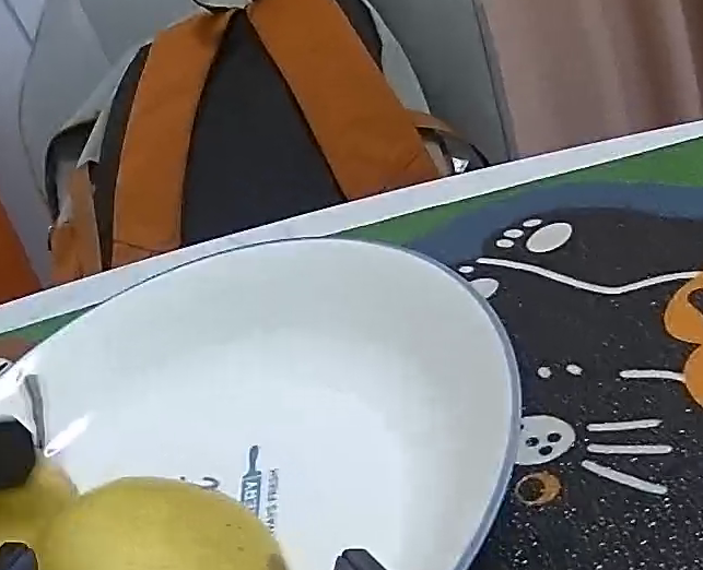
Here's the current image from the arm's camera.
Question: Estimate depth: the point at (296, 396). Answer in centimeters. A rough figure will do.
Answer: 26 cm

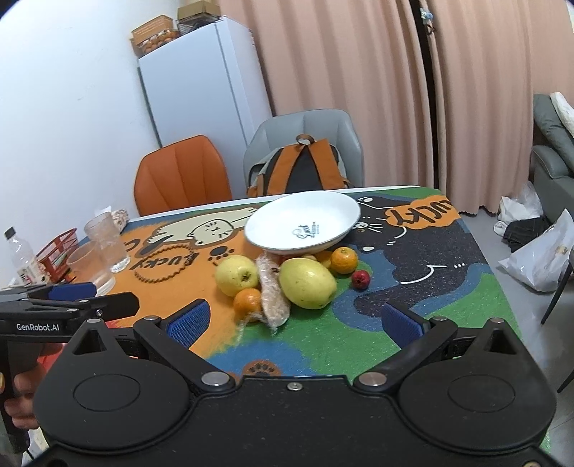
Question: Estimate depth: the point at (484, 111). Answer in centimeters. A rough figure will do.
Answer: 122 cm

